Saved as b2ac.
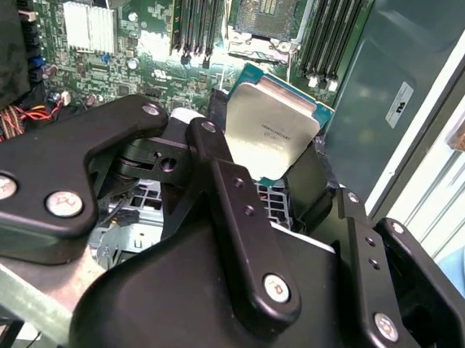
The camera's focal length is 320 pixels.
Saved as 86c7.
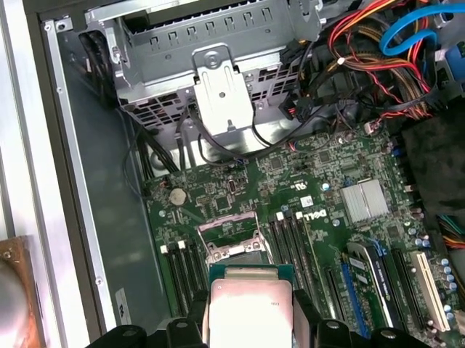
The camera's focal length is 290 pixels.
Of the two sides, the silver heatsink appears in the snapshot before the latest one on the left.
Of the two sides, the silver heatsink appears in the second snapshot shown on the right.
